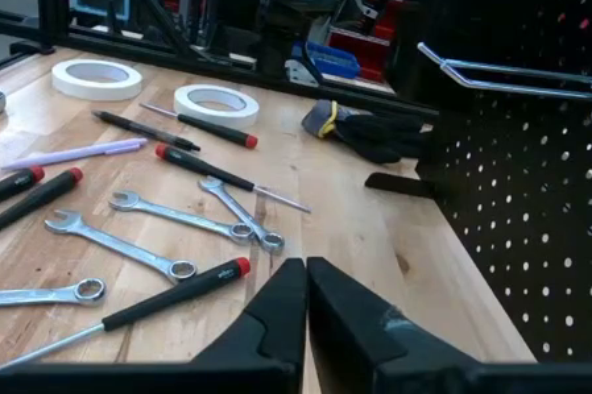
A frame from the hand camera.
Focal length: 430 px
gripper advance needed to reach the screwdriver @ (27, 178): 24.0 centimetres
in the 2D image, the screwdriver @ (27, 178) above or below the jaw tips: Above
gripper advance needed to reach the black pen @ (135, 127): 38.6 centimetres
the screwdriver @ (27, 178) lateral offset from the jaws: Left 20.5 centimetres
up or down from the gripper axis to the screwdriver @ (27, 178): Down
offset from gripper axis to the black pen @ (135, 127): Left 15.5 centimetres, down 3.5 centimetres
